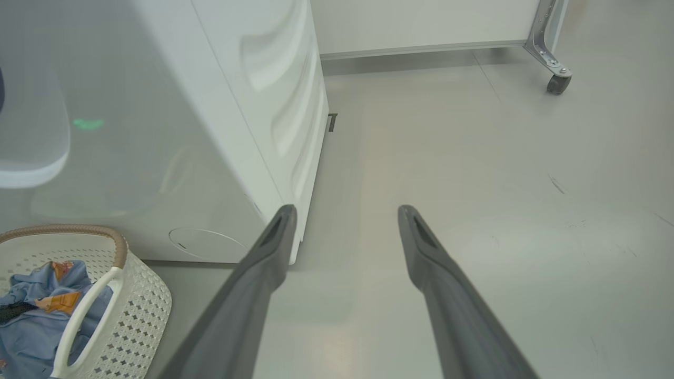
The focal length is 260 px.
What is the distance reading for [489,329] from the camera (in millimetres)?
61

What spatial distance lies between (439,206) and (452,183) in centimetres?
7.3

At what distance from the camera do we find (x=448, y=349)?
2.50 inches

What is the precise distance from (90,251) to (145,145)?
12.09 inches

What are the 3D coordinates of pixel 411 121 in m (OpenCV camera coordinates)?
(0.208, -0.240, 0.701)

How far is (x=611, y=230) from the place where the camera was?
1.353 ft

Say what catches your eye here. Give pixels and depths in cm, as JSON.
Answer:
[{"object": "washing machine", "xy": [158, 131], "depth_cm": 21.7}, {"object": "castor", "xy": [552, 78], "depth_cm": 68.0}, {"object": "basket", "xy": [142, 305], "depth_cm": 35.2}]

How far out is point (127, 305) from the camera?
0.324 meters

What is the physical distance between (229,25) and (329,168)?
40.2 cm

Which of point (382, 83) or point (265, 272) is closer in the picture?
point (265, 272)

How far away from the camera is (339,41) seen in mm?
831

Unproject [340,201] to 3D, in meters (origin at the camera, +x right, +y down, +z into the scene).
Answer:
(0.012, -0.017, 0.545)

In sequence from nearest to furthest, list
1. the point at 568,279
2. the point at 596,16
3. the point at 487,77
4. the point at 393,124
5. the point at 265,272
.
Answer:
1. the point at 265,272
2. the point at 568,279
3. the point at 393,124
4. the point at 487,77
5. the point at 596,16

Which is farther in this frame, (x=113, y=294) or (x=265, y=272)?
(x=113, y=294)

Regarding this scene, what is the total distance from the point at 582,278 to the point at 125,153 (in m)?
0.603

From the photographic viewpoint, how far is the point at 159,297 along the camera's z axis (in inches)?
15.42

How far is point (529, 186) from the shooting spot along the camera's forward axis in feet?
1.634

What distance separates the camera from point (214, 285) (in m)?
0.450
